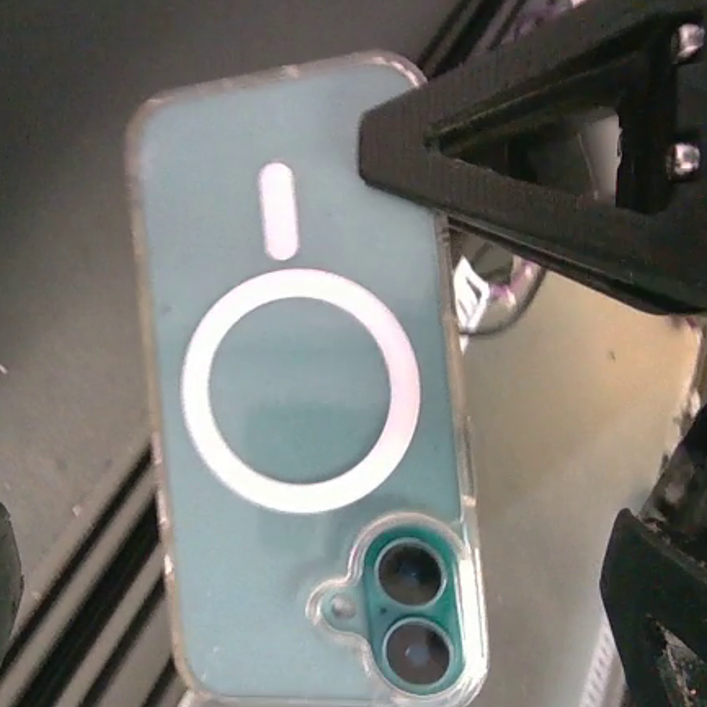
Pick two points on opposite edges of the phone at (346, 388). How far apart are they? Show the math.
True size ≈ 7.2 cm
Edge pixels: (152, 407), (459, 378)
Apparent size = √((459 - 152)² + (407 - 378)²) = 308 px
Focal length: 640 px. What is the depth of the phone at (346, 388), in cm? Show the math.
Distance = focal length · true size / apparent size = 640 · 7.2 / 308 = 15.0 cm
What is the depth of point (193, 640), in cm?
15.5
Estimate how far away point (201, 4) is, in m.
0.334
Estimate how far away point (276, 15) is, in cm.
36.9
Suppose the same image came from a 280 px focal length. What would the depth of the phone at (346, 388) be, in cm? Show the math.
Distance = focal length · true size / apparent size = 280 · 7.2 / 308 = 6.5 cm
